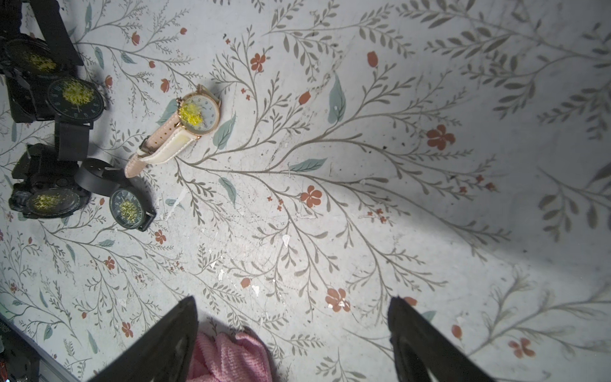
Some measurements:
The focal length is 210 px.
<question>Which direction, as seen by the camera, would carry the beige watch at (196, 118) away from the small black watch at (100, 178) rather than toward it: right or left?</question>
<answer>Right</answer>
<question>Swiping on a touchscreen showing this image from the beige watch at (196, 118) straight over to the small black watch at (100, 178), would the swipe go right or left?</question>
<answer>Left</answer>
